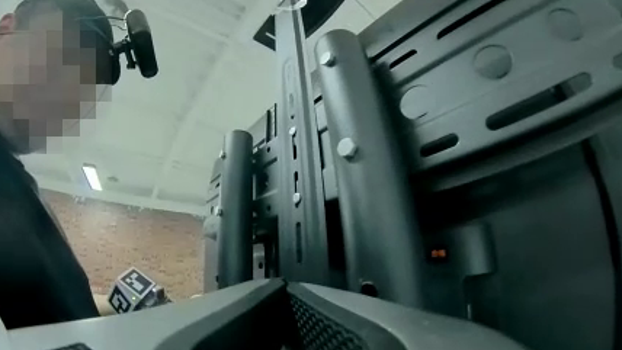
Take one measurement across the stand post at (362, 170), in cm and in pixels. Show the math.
Physical size ≈ 4.6 cm
Edge pixels: (336, 174), (402, 165)
Apparent size = √((402 - 336)² + (174 - 165)²) = 67 px
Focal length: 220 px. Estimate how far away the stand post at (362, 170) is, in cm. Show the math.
Depth = focal length · physical size / apparent size = 220 · 4.6 / 67 = 15.1 cm
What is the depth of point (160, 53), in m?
1.575
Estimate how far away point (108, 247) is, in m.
3.225
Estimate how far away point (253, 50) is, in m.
1.688
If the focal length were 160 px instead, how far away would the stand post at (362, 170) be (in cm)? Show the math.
Depth = focal length · physical size / apparent size = 160 · 4.6 / 67 = 11.0 cm
